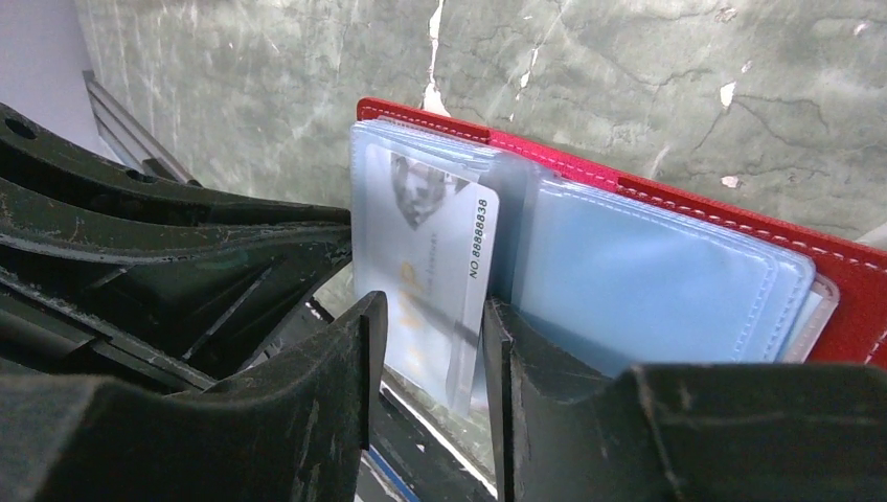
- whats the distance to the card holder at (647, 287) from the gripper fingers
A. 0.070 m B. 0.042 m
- A
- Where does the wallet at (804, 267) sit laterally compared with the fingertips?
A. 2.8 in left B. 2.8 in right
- B
